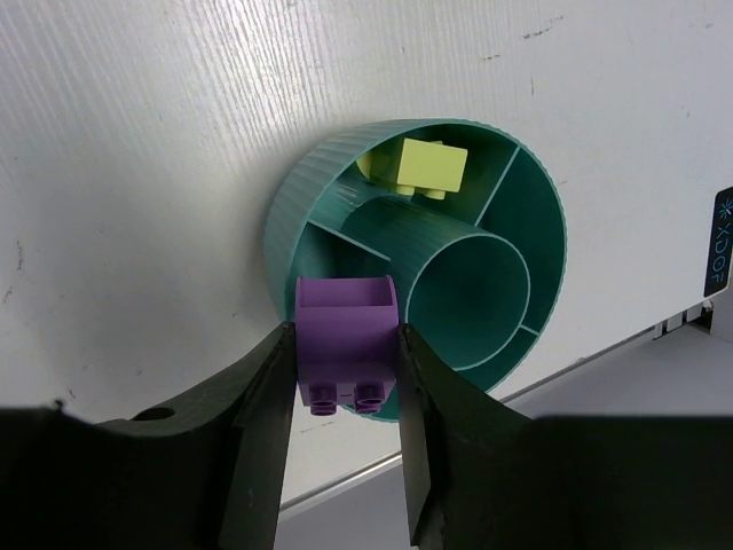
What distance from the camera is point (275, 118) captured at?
0.25m

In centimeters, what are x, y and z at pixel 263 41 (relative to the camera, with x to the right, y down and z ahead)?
(-5.5, -12.7, 23.6)

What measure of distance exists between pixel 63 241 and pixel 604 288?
401 mm

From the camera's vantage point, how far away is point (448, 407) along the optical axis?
8.1 cm

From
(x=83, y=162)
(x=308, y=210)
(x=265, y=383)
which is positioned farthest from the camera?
(x=83, y=162)

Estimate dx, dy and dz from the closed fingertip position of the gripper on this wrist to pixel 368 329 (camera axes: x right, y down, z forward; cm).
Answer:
(0.7, -0.2, -0.8)

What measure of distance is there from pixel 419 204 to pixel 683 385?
1.247ft

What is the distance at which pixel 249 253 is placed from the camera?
0.885 feet

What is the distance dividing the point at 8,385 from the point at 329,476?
8.64 inches

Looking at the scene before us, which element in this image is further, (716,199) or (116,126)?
(716,199)

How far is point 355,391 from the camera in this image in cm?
14.9

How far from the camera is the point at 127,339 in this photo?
0.26m

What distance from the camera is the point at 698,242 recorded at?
417 mm

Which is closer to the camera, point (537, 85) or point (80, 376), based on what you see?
point (80, 376)

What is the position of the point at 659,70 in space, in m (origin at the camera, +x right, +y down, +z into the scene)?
(0.221, -0.160, 0.335)

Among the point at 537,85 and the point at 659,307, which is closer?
the point at 537,85

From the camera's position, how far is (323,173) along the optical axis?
0.19m

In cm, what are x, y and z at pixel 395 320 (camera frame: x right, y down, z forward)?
(0.9, 1.2, 14.2)

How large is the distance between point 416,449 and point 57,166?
22.5cm

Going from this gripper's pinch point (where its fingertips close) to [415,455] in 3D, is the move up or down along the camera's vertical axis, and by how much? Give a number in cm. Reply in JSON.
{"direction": "down", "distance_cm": 2.5}

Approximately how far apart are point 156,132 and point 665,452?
255 mm

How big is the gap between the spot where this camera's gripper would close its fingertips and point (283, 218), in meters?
0.08

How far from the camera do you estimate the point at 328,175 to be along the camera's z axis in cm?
18.2

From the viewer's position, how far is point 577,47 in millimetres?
304

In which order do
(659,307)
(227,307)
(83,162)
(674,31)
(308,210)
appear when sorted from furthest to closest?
(659,307)
(674,31)
(227,307)
(83,162)
(308,210)

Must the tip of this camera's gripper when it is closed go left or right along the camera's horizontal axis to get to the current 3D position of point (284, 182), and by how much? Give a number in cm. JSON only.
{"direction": "left", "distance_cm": 3.8}

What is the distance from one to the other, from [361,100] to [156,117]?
0.11 m
